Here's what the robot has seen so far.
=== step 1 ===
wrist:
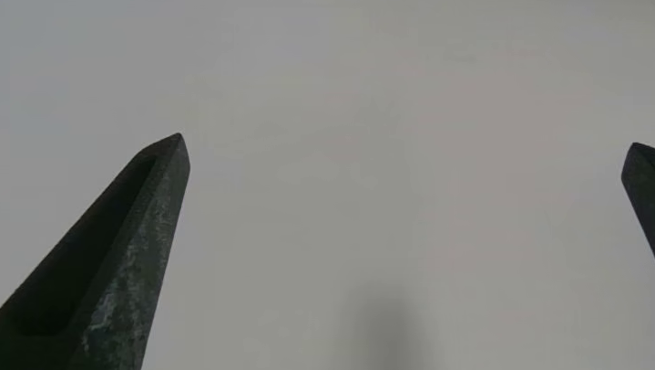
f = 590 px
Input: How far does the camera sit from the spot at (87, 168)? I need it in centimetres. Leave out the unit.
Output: 25.3
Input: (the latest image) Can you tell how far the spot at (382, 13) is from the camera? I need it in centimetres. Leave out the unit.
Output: 34.6
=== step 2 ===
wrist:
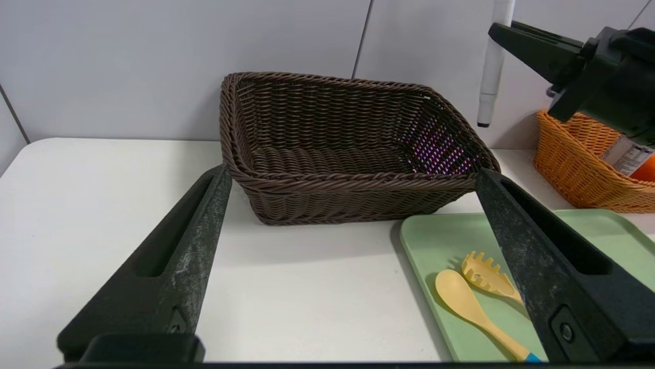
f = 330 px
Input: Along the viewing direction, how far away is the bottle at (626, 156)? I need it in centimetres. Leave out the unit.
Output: 50.5
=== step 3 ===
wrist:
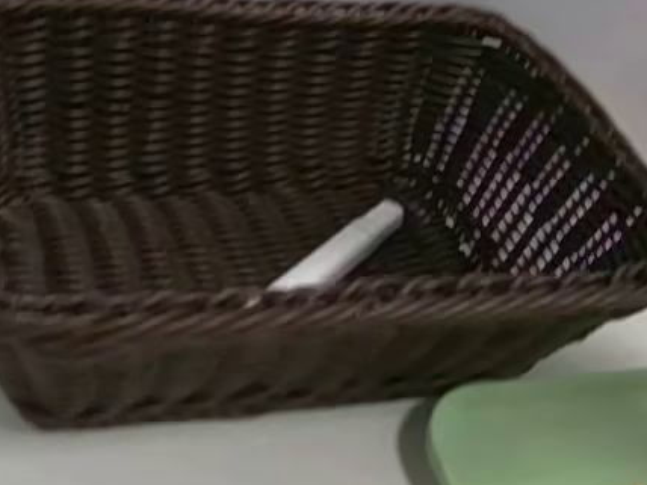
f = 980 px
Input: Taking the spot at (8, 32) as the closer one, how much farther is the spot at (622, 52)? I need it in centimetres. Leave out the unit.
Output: 13.9
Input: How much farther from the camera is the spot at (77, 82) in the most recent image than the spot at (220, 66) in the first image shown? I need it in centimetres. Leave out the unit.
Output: 13.2
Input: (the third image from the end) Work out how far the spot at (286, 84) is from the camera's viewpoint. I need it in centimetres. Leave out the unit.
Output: 29.5
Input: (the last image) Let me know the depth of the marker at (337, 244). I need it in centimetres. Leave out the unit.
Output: 45.5
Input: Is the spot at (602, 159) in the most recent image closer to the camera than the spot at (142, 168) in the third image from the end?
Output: No
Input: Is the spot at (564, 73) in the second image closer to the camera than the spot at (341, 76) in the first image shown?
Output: Yes
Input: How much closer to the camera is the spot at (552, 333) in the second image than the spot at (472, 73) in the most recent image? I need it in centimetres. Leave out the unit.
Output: 42.0
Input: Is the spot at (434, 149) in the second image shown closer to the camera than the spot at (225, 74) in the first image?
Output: No
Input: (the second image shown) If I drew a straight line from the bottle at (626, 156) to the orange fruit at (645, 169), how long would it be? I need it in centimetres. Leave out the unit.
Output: 6.5
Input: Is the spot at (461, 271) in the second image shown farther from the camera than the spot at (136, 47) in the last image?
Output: No
